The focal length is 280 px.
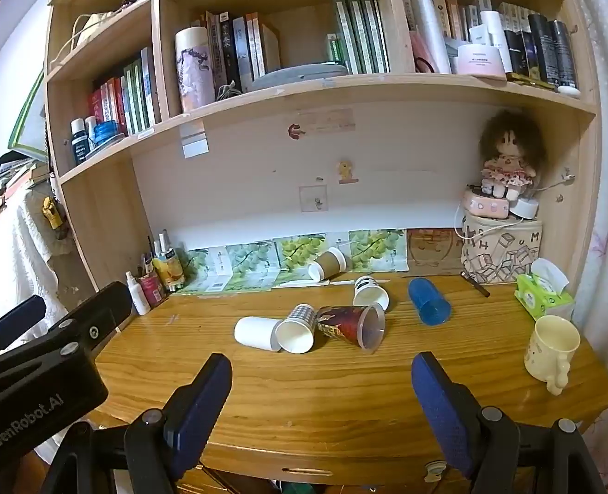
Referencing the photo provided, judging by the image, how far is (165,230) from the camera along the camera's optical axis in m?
0.862

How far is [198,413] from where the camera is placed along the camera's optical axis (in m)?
0.077

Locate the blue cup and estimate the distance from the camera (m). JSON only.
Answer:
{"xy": [430, 302], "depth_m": 0.499}

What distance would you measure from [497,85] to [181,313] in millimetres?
863

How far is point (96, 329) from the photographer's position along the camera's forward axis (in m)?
0.092

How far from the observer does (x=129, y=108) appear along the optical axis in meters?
0.549

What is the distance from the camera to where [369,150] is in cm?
67.4

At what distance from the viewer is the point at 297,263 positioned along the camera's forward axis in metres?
0.832

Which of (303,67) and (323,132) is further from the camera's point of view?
(323,132)

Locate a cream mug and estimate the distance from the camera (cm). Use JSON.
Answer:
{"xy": [550, 353], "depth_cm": 28.8}

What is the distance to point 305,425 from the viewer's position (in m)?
0.363

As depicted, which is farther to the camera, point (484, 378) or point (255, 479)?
point (255, 479)

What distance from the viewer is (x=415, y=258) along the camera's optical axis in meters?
0.764

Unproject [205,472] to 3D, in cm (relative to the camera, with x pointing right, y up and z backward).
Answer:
(-23.5, -49.2, -46.2)

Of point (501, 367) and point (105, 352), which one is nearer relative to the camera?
point (501, 367)

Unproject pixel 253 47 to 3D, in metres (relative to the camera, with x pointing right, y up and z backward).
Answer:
(-0.109, 0.412, -0.473)

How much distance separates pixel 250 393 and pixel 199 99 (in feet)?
1.691

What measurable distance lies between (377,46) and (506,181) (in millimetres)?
412

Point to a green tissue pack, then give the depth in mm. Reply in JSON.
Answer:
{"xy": [542, 293], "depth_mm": 427}

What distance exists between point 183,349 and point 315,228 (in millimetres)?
460

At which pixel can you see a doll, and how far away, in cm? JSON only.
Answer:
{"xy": [505, 162], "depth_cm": 53.3}
